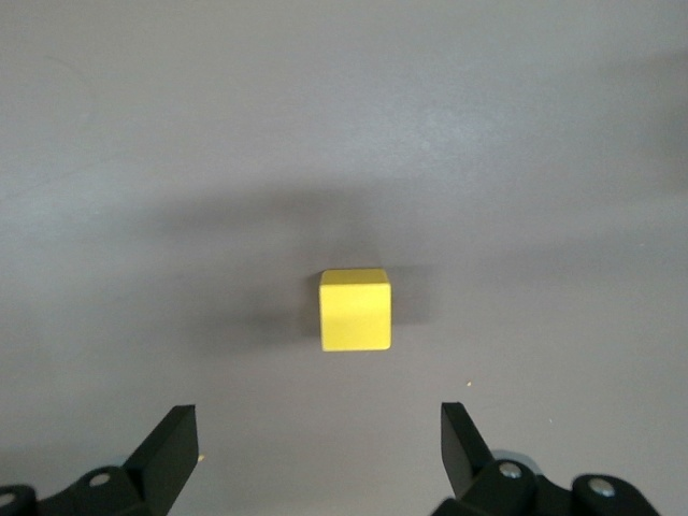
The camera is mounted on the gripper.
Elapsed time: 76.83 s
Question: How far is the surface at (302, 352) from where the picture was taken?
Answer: 35.1 centimeters

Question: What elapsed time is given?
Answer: The elapsed time is 76.83 s.

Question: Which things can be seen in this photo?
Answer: A yellow block, two black gripper fingers and a plain grey surface are in view.

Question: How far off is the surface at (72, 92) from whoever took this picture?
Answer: 31.0 centimeters

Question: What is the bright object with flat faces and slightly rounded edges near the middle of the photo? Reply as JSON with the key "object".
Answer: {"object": "yellow block"}

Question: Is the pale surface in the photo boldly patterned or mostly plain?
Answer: It is mostly plain, with soft shadows and a few tiny specks.

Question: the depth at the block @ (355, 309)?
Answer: 29.3 centimeters

